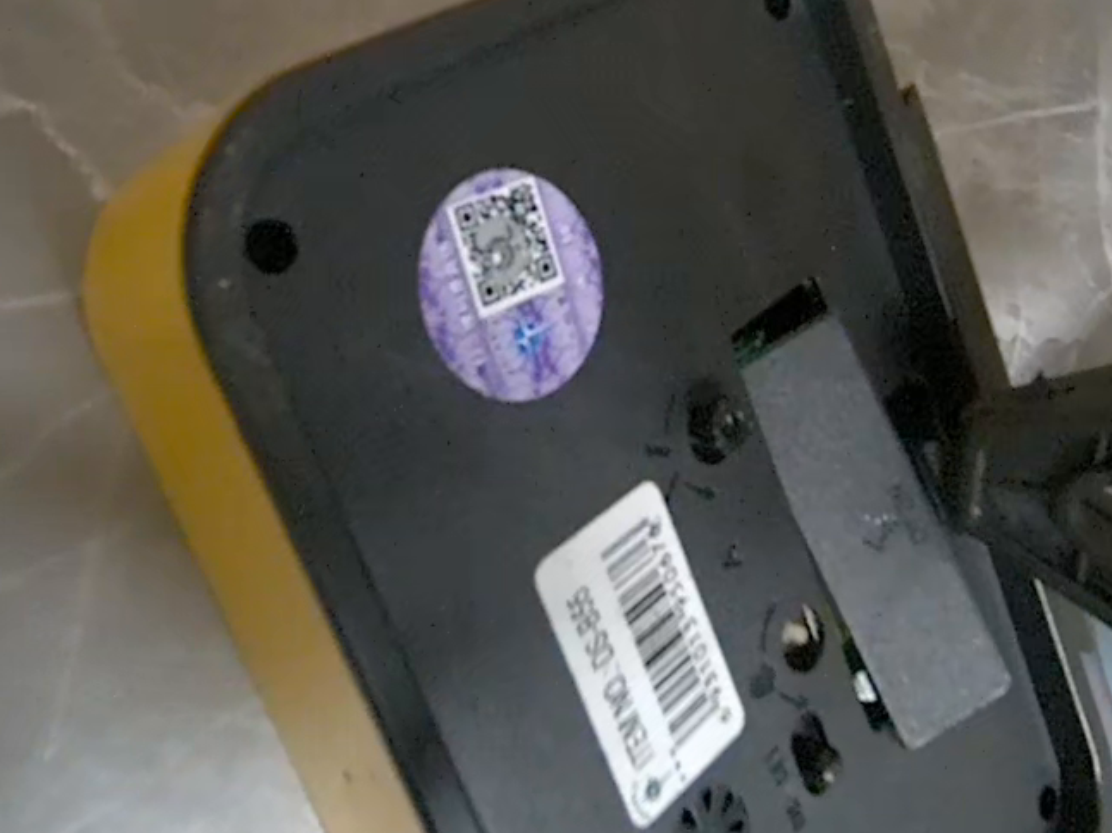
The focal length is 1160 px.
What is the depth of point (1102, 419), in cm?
14.0
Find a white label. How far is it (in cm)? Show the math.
Position in the image: (618, 580)
Endpoints: (591, 522), (694, 778)
Size in pixels = √((694 - 591)² + (778 - 522)²) = 276 px
Real size ≈ 3.1 cm
Distance from the camera = focal length × real size / size in pixels = 1160 × 3.1 / 276 = 13.0 cm
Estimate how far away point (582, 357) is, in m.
0.129
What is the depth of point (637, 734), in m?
0.131
